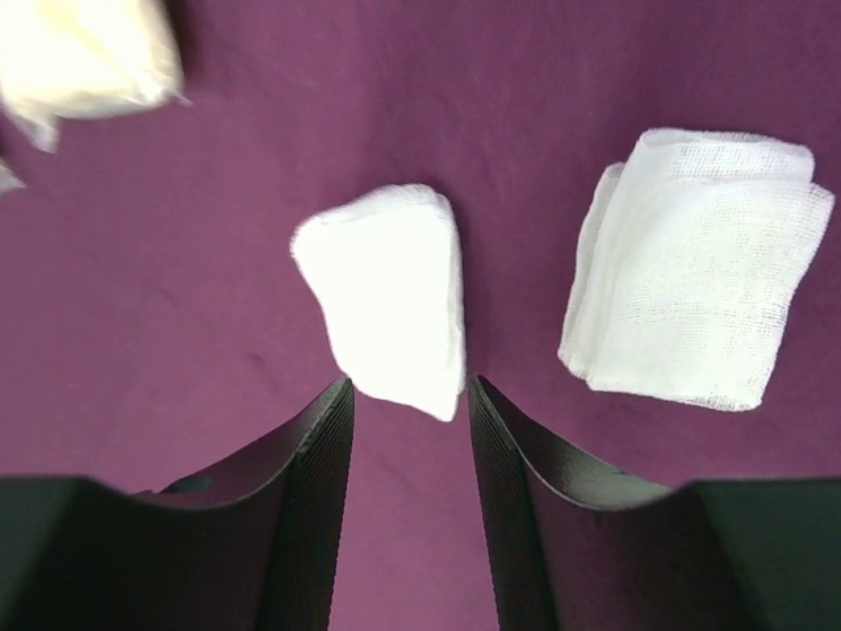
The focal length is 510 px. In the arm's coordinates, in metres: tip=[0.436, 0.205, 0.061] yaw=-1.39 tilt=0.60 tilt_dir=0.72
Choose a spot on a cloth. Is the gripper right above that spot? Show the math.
Cloth: pixel (377, 259)
Spot straight below the gripper: (437, 347)
Offset right in the picture ≈ -0.019 m
Offset up in the picture ≈ 0.030 m
Picture right, in the arm's axes = (cos(yaw), sin(yaw)) = (cos(-1.39), sin(-1.39)) = (0.180, -0.984)
Picture up, in the arm's axes = (-sin(yaw), cos(yaw)) = (0.984, 0.180)
Move = offset right × picture right + offset up × picture up = -0.019 × (0.180, -0.984) + 0.030 × (0.984, 0.180) = (0.026, 0.024) m
Target = tip + move = (0.436, 0.205) + (0.026, 0.024) = (0.462, 0.229) m
Length of the move = √(0.026² + 0.024²) = 0.035 m
Lined up (within 0.02 m)? 0.035 ≥ 0.02, so no
